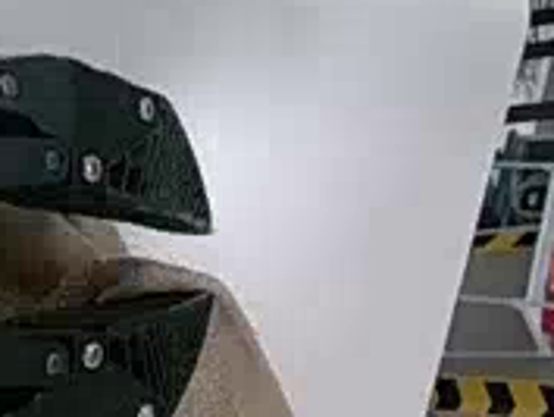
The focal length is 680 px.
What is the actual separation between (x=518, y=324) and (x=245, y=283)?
78.49 inches

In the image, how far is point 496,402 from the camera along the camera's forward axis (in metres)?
2.090

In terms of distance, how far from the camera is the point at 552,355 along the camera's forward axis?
1955mm

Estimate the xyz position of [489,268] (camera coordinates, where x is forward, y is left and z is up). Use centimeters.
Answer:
(240.9, -77.9, -21.6)

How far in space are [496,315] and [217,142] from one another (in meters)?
2.066

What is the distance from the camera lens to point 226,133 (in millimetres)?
367

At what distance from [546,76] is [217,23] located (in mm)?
3661

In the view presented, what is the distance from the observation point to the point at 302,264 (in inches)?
16.19

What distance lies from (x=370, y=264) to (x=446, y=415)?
6.473 ft

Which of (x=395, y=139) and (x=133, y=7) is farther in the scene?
(x=395, y=139)

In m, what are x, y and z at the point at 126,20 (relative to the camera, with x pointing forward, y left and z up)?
(0.322, 0.061, 0.080)

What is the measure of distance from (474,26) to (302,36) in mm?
286

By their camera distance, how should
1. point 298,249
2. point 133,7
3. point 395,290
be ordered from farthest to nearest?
point 395,290
point 298,249
point 133,7

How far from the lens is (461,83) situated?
2.003 ft

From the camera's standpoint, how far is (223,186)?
0.364 meters

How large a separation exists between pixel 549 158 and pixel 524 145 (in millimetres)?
133

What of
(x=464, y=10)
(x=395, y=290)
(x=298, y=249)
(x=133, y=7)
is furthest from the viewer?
(x=464, y=10)

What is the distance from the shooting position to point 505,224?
8.232 feet

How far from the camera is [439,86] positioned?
57.3 cm

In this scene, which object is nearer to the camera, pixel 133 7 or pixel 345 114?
pixel 133 7

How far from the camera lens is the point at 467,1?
24.62 inches

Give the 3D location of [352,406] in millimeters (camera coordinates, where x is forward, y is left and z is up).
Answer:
(441, -49, -130)
